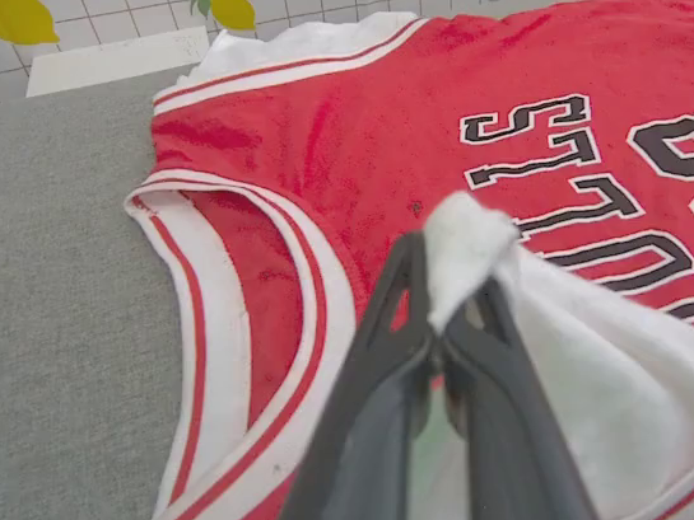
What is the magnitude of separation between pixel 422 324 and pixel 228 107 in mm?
242

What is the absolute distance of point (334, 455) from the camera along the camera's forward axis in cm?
6.6

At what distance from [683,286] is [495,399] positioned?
0.172 metres

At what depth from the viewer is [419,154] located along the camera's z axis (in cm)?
27.2

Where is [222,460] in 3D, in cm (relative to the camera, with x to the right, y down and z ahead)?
(-3.6, 5.9, 19.2)

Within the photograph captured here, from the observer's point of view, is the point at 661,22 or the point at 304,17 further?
the point at 304,17

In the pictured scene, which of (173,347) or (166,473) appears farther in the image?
(173,347)

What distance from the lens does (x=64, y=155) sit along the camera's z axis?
315 mm

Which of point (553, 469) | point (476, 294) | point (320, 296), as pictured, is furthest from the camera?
point (320, 296)

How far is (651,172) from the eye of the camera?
248 millimetres

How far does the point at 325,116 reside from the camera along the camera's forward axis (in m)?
0.298

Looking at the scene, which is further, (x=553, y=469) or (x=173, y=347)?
(x=173, y=347)

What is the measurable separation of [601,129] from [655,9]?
137 mm

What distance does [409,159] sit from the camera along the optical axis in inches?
10.63

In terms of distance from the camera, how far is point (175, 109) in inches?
12.01

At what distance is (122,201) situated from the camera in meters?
0.282

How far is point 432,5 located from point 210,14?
32.3 centimetres

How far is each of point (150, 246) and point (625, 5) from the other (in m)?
0.301

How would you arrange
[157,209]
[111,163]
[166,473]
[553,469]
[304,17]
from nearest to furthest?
[553,469] → [166,473] → [157,209] → [111,163] → [304,17]

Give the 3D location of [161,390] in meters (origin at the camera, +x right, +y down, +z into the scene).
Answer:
(-0.061, 0.043, 0.217)

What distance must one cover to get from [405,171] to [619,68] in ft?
0.456

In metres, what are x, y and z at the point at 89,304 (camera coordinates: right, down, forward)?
(-0.096, 0.016, 0.246)

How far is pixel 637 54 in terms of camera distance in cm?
31.4
